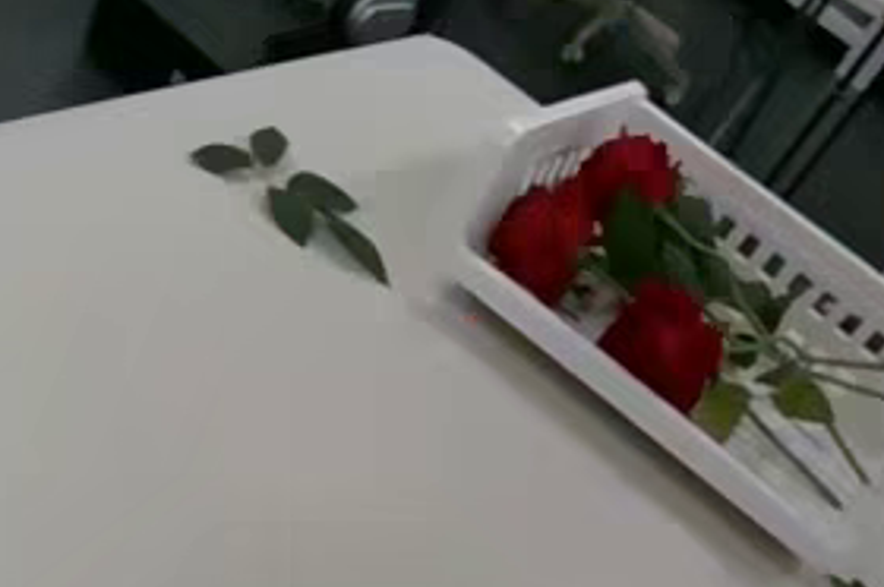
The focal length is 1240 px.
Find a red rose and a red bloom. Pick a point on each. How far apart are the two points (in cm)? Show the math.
Red rose: pixel (661, 336), depth ≈ 80.5 cm
Red bloom: pixel (547, 238), depth ≈ 85.2 cm
Difference across the image ≈ 9.9 cm
Depth difference = 85.2 - 80.5 = 4.7 cm
Distance = √(difference across the image² + depth difference²) = √(9.9² + 4.7²) = 11.0 cm
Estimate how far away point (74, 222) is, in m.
0.73
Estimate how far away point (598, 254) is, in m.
0.91
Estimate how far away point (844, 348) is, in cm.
98.8
